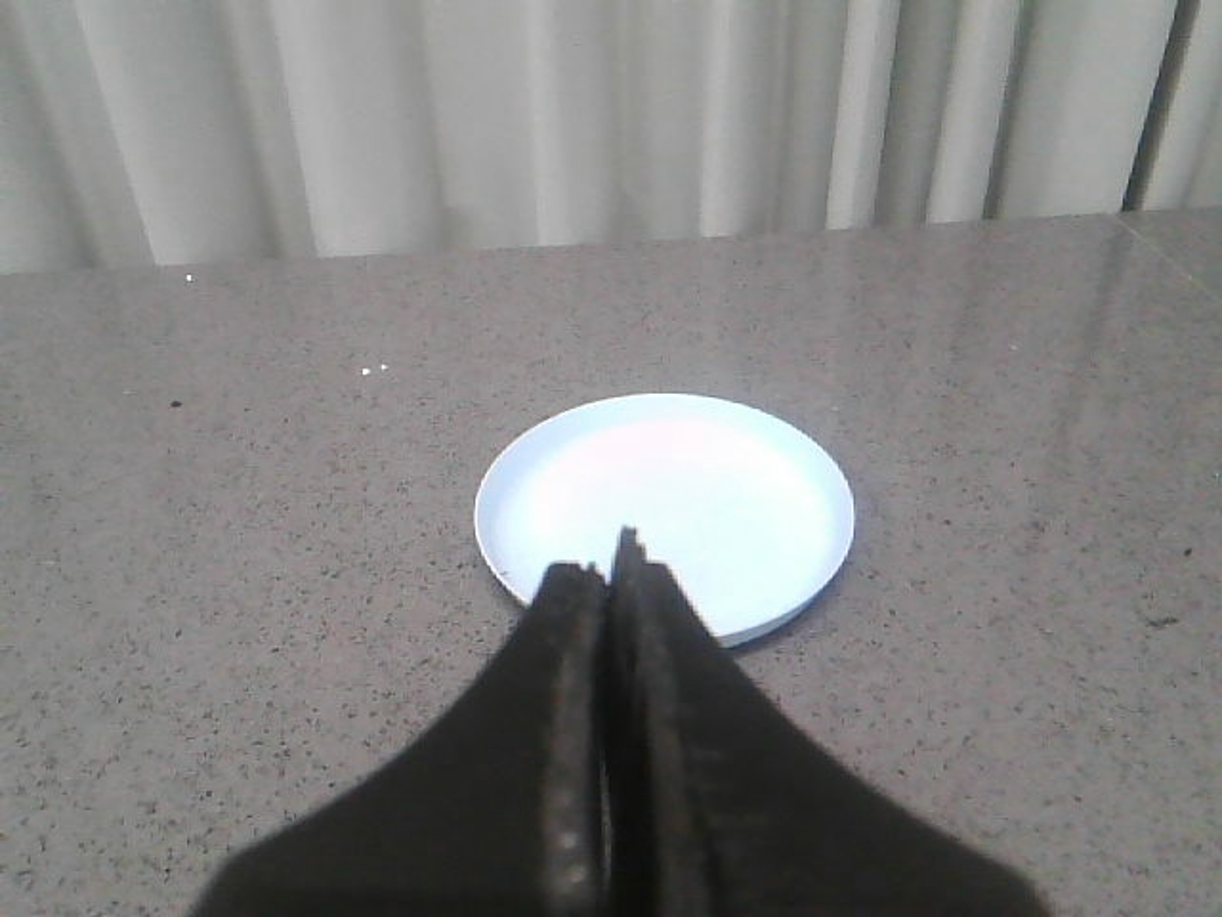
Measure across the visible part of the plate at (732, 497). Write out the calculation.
Physical size ~ 18.3 cm
Opposite edges: (487, 473), (846, 548)
Size in the image = sqrt((846 - 487)**2 + (548 - 473)**2) = 367 px
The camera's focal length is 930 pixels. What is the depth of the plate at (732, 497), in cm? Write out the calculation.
Distance from the camera = focal length * physical size / size in the image = 930 * 18.3 / 367 = 46.4 cm
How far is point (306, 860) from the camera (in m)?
0.059
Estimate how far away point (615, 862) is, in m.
0.094
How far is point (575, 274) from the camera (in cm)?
72.3
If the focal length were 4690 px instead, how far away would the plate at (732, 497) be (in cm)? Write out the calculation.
Distance from the camera = focal length * physical size / size in the image = 4690 * 18.3 / 367 = 233.9 cm
